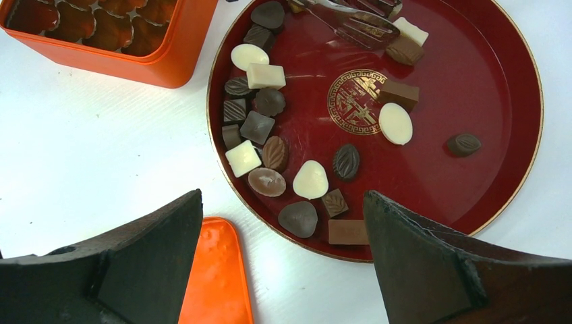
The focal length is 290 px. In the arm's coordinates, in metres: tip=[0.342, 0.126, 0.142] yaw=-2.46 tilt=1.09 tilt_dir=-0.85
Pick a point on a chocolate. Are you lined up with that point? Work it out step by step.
Chocolate: at (299, 215)
Spot straight below the gripper: (291, 207)
Offset right in the picture ≈ 0.007 m
Offset up in the picture ≈ -0.007 m
Picture right, in the arm's axes = (cos(yaw), sin(yaw)) = (cos(-2.46), sin(-2.46)) = (-0.777, -0.630)
Picture up, in the arm's axes = (-sin(yaw), cos(yaw)) = (0.630, -0.777)
Move = offset right × picture right + offset up × picture up = 0.007 × (-0.777, -0.630) + (-0.007) × (0.630, -0.777) = (-0.010, 0.001) m
Goal = tip + move = (0.342, 0.126) + (-0.010, 0.001) = (0.332, 0.127) m
Distance to move = √((-0.010)² + 0.001²) = 0.010 m
Lined up (within 0.02 m)? 0.010 < 0.02, so yes
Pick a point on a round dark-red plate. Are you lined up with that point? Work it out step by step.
Round dark-red plate: at (473, 75)
Spot straight below the gripper: (291, 207)
Offset right in the picture ≈ 0.180 m
Offset up in the picture ≈ 0.128 m
Picture right, in the arm's axes = (cos(yaw), sin(yaw)) = (cos(-2.46), sin(-2.46)) = (-0.777, -0.630)
Picture up, in the arm's axes = (-sin(yaw), cos(yaw)) = (0.630, -0.777)
Move = offset right × picture right + offset up × picture up = 0.180 × (-0.777, -0.630) + 0.128 × (0.630, -0.777) = (-0.059, -0.213) m
Goal = tip + move = (0.342, 0.126) + (-0.059, -0.213) = (0.283, -0.087) m
Distance to move = √((-0.059)² + (-0.213)²) = 0.221 m
Lined up (within 0.02 m)? 0.221 ≥ 0.02, so no
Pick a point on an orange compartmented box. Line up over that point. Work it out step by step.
Orange compartmented box: at (60, 44)
Spot straight below the gripper: (291, 207)
Offset right in the picture ≈ -0.217 m
Offset up in the picture ≈ 0.152 m
Picture right, in the arm's axes = (cos(yaw), sin(yaw)) = (cos(-2.46), sin(-2.46)) = (-0.777, -0.630)
Picture up, in the arm's axes = (-sin(yaw), cos(yaw)) = (0.630, -0.777)
Move = offset right × picture right + offset up × picture up = -0.217 × (-0.777, -0.630) + 0.152 × (0.630, -0.777) = (0.264, 0.019) m
Goal = tip + move = (0.342, 0.126) + (0.264, 0.019) = (0.606, 0.145) m
Distance to move = √(0.264² + 0.019²) = 0.265 m
Lined up to begin with (within 0.02 m)? 0.265 ≥ 0.02, so no
